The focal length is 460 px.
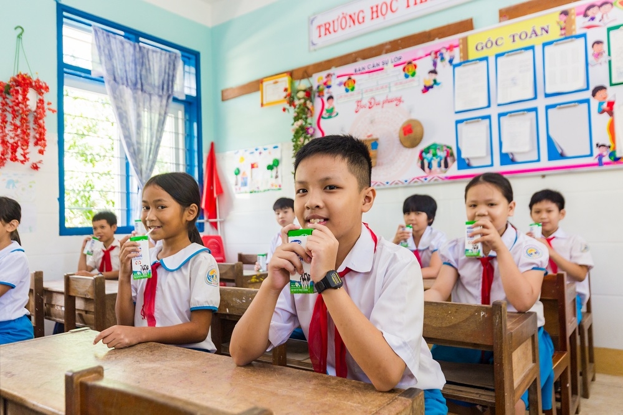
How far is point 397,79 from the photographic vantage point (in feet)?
13.1

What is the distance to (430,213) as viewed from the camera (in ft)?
11.6

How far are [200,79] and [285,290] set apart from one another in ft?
15.7

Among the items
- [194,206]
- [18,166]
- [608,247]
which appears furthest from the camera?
[18,166]

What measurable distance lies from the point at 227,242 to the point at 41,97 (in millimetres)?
2378

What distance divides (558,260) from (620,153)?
35.2 inches

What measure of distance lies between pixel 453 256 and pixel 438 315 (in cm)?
59

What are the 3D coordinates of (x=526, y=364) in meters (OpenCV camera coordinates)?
(0.68, 0.50, 1.45)

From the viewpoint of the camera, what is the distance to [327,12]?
4.54 meters

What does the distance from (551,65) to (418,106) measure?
1026 millimetres

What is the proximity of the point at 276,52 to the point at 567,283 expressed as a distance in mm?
3855

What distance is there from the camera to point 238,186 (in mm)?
5230

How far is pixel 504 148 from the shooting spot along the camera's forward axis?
3445mm

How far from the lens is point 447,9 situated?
380cm

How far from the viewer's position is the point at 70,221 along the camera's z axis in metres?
4.28

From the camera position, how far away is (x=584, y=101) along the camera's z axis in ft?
10.3

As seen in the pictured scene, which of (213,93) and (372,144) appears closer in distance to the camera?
(372,144)

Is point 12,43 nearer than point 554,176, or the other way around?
point 554,176

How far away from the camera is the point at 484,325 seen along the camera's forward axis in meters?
1.29

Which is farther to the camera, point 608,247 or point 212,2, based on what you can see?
point 212,2

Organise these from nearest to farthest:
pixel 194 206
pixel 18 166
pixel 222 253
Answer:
pixel 194 206
pixel 18 166
pixel 222 253

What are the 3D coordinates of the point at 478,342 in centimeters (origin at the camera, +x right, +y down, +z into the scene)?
(48, 38, 130)

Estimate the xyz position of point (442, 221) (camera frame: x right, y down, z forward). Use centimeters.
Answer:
(107, 12, 376)
